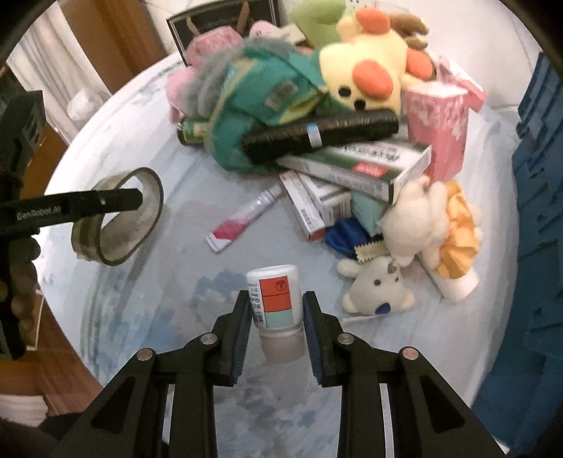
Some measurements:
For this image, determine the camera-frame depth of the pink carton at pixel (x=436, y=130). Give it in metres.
Approximately 0.159 metres.
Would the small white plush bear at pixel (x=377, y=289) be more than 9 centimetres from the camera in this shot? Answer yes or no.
Yes.
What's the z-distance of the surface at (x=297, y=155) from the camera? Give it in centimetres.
Approximately 20.4 centimetres.
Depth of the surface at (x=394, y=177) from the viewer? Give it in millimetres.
Approximately 131 millimetres.
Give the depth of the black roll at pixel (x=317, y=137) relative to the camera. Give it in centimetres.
Approximately 18.5 centimetres.
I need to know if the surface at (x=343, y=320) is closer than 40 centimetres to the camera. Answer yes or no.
Yes.
